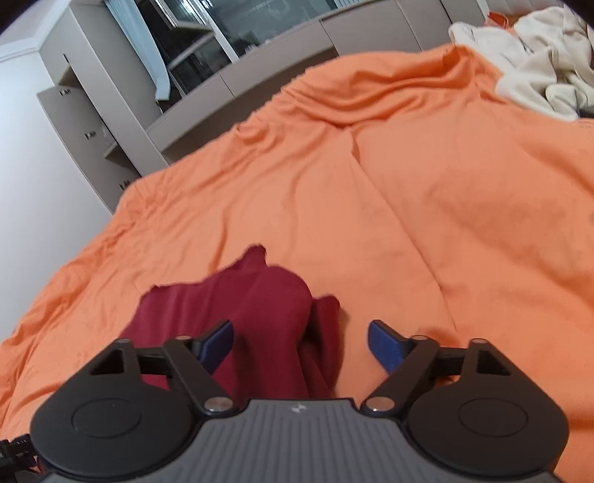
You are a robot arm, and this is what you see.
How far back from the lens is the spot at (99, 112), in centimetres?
roughly 146.0 centimetres
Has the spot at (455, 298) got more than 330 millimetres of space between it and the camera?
no
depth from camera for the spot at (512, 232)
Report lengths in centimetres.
roughly 15.1 centimetres
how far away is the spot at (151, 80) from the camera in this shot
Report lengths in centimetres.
roughly 169.0 centimetres
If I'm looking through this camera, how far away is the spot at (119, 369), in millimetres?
roughly 72 millimetres
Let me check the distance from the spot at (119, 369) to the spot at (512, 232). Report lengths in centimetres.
roughly 23.0 centimetres
